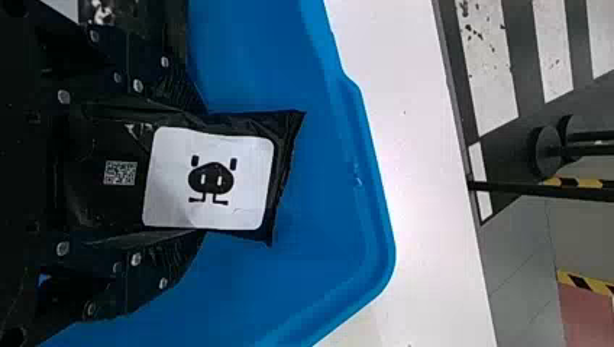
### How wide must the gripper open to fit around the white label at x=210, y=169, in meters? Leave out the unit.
0.060

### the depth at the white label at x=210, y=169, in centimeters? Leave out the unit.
16.2

